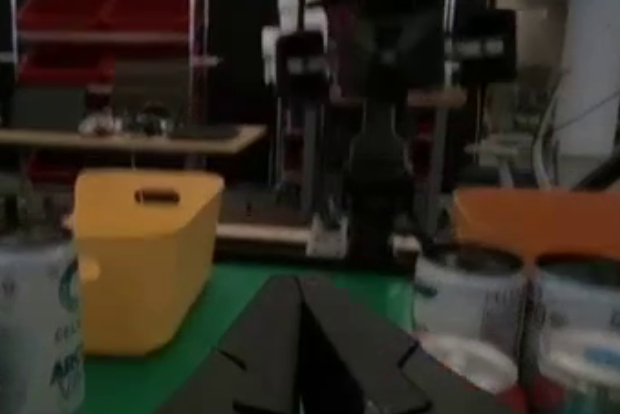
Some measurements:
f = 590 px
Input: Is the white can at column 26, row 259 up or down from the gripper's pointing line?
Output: Move the gripper down.
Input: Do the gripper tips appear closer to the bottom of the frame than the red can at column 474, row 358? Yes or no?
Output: No.
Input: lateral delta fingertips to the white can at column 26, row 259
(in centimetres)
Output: That's 12.8 centimetres left.
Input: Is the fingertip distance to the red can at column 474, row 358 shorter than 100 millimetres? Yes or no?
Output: no
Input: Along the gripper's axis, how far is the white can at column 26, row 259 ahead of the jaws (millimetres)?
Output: Approximately 202 millimetres.
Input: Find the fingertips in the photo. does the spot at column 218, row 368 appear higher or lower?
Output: The spot at column 218, row 368 is lower in the photo.
